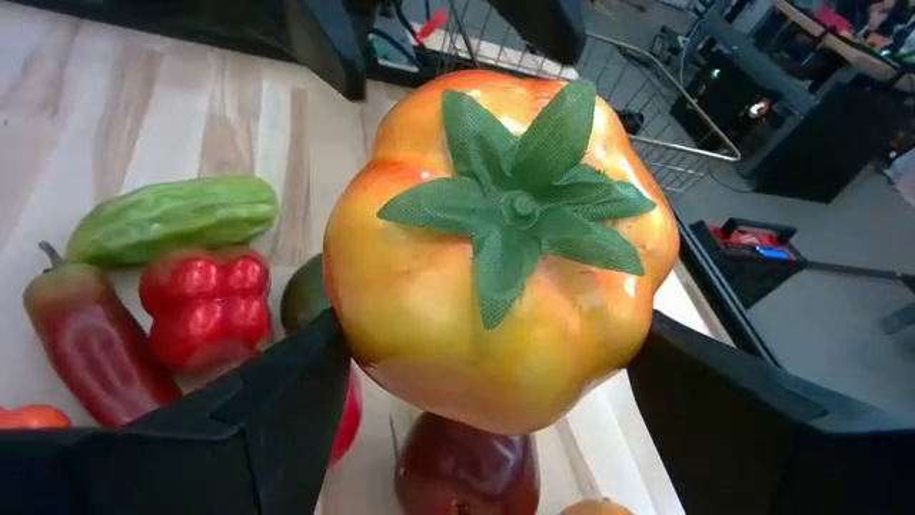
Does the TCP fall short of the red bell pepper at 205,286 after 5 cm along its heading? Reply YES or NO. YES
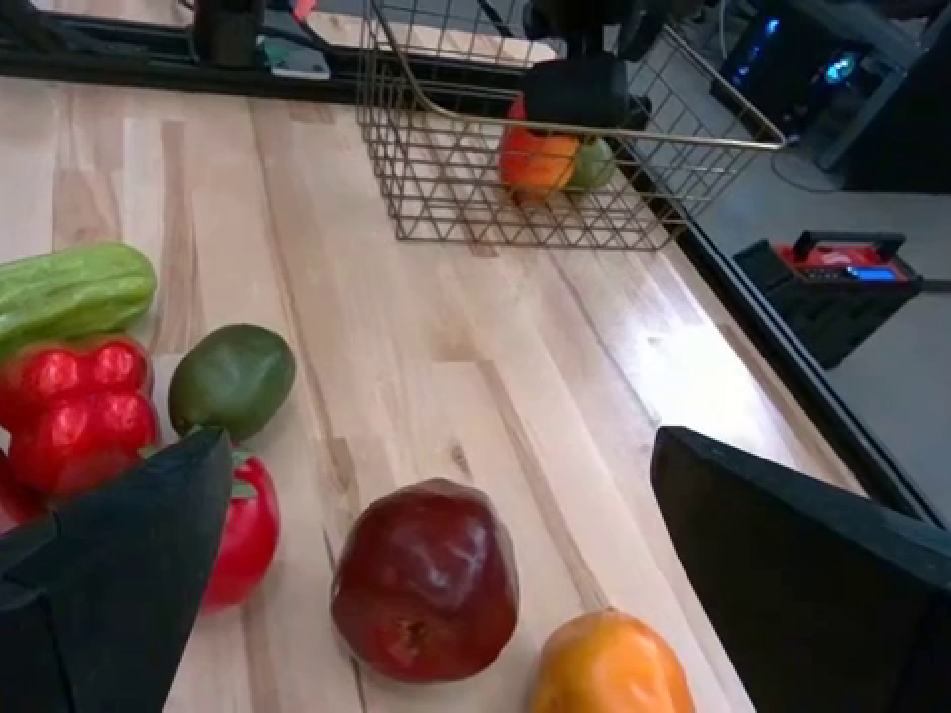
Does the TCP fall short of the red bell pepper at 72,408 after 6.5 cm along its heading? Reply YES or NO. YES
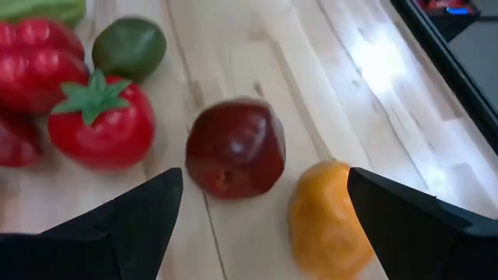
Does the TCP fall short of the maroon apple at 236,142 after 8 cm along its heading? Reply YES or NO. NO
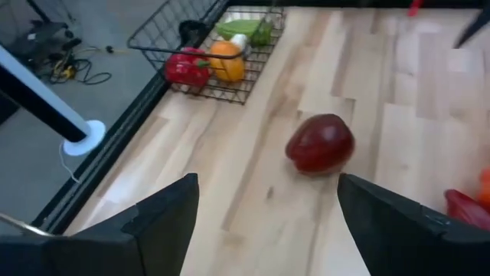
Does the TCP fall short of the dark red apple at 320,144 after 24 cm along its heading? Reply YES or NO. NO
